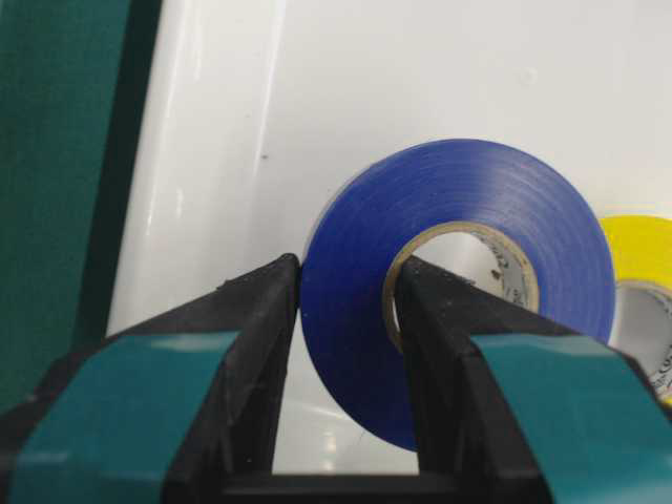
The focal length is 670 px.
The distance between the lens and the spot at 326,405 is 224mm.
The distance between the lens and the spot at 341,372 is 134mm.
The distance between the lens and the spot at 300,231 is 226mm.
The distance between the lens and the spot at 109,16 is 249mm.
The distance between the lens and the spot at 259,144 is 229mm.
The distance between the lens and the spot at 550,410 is 71mm.
